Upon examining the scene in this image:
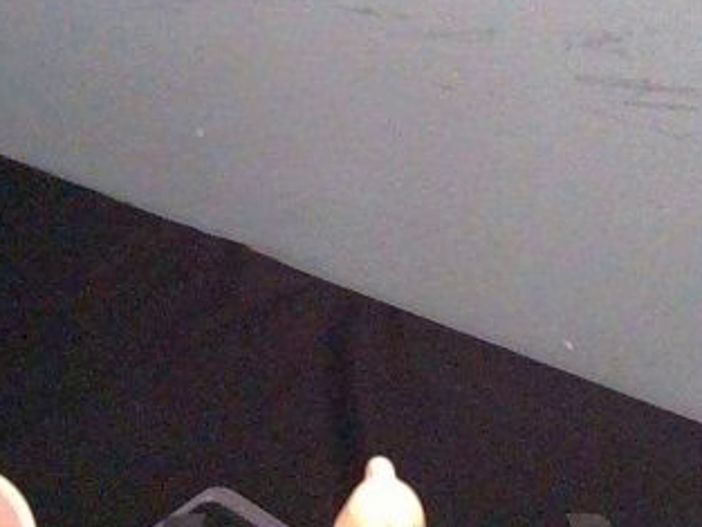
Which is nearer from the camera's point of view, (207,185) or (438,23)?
(438,23)

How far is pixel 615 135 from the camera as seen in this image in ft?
1.37

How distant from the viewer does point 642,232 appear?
16.82 inches

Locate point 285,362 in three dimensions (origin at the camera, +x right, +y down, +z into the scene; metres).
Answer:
(-0.036, 0.054, 0.488)

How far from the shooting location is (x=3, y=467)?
1.361ft

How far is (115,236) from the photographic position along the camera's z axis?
0.64 meters

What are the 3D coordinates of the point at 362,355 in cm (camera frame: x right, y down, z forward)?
(0.6, 5.1, 49.0)

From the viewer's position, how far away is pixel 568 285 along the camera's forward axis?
46.5cm

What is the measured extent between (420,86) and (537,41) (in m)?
0.07

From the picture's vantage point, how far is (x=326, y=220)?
565 millimetres

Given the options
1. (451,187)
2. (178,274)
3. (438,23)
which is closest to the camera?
(438,23)

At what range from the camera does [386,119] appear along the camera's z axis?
50.1cm

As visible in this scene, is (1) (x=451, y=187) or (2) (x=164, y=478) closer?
(2) (x=164, y=478)

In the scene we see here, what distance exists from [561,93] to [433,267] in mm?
137

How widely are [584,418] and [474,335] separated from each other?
99 mm

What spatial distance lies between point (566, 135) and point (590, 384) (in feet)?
0.43

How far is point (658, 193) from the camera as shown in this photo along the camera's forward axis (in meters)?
0.41

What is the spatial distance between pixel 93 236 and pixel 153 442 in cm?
25.3

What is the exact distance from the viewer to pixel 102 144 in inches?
27.43

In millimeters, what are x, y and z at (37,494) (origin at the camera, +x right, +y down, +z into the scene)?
(-142, 104, 396)

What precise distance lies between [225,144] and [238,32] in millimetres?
81

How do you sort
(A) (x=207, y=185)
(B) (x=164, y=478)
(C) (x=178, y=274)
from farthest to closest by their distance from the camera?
1. (A) (x=207, y=185)
2. (C) (x=178, y=274)
3. (B) (x=164, y=478)

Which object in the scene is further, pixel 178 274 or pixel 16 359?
pixel 178 274
